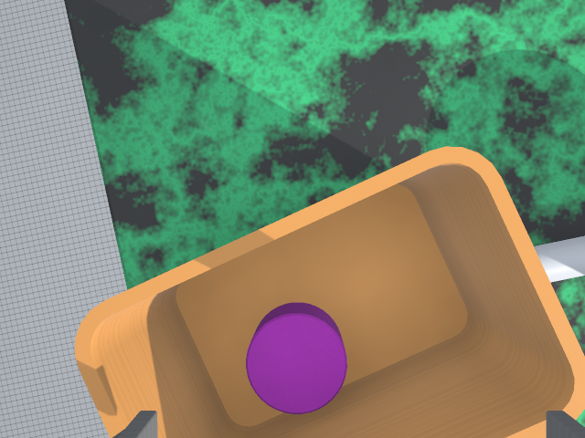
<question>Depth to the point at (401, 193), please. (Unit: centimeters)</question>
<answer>The point at (401, 193) sits about 21.4 centimeters away.</answer>
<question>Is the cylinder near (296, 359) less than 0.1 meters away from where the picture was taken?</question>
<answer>No.</answer>
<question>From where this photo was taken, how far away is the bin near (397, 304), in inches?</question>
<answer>Approximately 8.4 inches.</answer>
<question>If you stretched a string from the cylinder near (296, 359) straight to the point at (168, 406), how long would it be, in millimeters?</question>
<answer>Estimated: 51 millimeters.</answer>
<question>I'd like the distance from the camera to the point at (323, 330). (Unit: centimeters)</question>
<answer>Roughly 18.9 centimeters from the viewpoint.</answer>
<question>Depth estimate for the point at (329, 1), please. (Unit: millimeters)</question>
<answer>About 217 millimeters from the camera.</answer>
